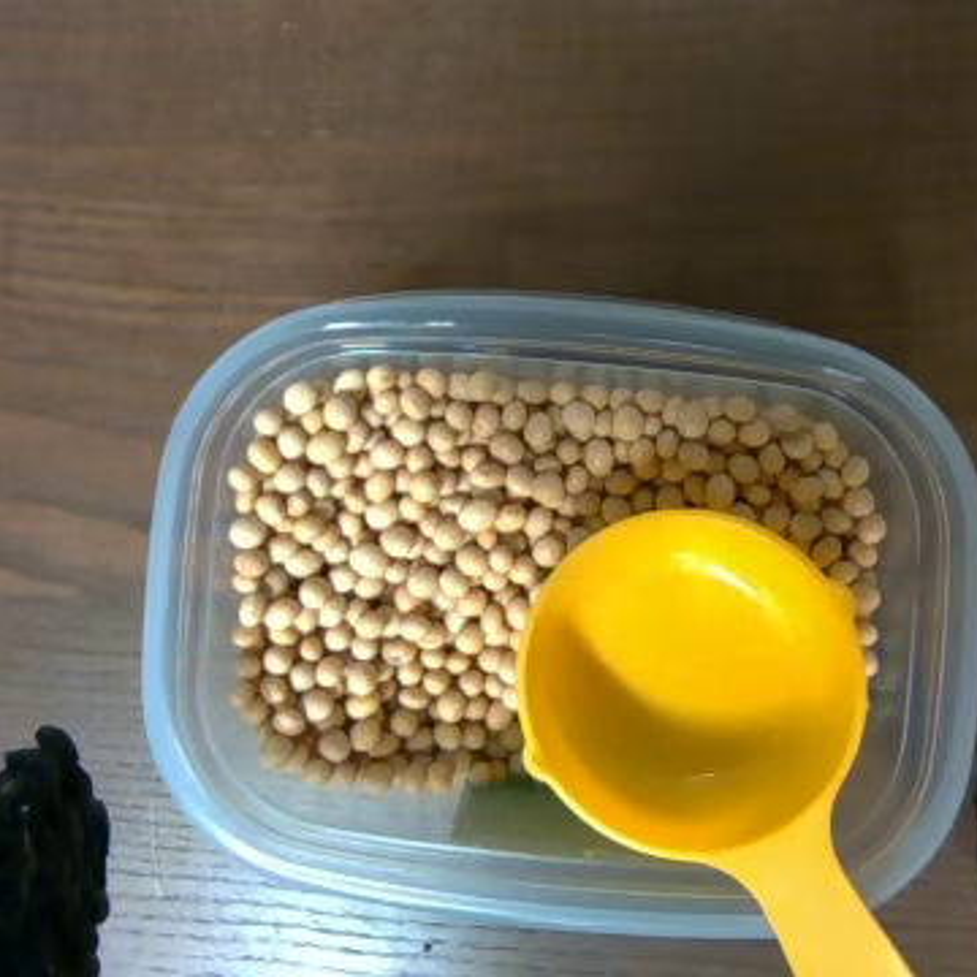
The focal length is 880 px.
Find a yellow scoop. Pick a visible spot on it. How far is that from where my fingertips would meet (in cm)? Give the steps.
Where the fingertips would meet: pixel (508, 807), depth: about 9.5 cm
Yellow scoop: pixel (690, 655), depth: about 17.6 cm
Forward = object depth - fingertip depth = 17.6 - 9.5 = 8.1 cm
Right of the fingertips: about 3.6 cm
Down from the fingertips: about -0.1 cm
Total distance = sqrt(forward^2 + right^2 + down^2) = sqrt(8.1^2 + 3.6^2 + (-0.1)^2) = 8.9 cm
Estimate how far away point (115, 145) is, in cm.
24.8
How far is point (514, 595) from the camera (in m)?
0.197
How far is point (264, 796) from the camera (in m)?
0.178
